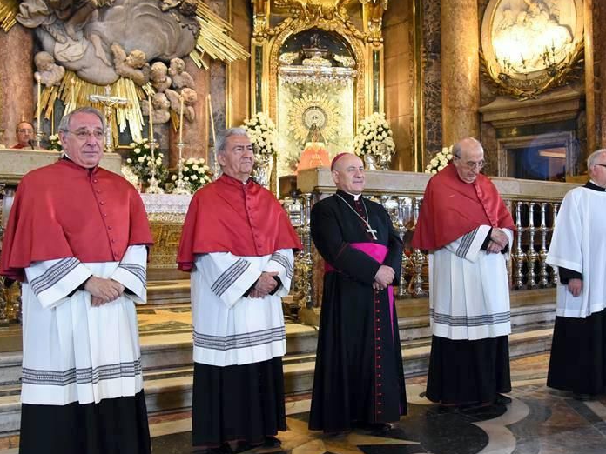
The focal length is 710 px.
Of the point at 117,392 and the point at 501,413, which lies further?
the point at 501,413

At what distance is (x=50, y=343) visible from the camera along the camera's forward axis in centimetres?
337

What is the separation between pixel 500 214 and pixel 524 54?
295 inches

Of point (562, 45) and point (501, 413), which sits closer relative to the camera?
point (501, 413)

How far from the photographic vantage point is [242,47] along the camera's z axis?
12.7 m

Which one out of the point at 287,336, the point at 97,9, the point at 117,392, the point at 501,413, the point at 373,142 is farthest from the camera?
the point at 373,142

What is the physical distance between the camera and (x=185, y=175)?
1005cm

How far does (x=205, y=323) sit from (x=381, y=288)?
112cm

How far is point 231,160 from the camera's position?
4.06m

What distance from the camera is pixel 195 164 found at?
32.9 feet

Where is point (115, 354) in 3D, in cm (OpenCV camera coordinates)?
(-90, 61, 345)

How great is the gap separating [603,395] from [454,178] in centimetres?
196

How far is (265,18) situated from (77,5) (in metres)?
4.22

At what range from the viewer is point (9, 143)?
32.3 feet

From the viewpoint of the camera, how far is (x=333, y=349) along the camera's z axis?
170 inches

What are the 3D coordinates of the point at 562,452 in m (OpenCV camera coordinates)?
(1.44, 1.26, 3.85)

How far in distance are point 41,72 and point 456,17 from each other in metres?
6.77

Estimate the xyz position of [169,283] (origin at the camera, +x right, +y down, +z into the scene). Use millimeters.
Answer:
(-1636, 701, 8778)

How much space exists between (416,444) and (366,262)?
110cm

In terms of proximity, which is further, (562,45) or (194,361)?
(562,45)

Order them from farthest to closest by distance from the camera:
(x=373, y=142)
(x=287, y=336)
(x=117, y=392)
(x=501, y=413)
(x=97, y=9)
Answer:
(x=373, y=142)
(x=97, y=9)
(x=287, y=336)
(x=501, y=413)
(x=117, y=392)

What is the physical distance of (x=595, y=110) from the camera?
33.3ft

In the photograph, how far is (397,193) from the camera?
6.39 m
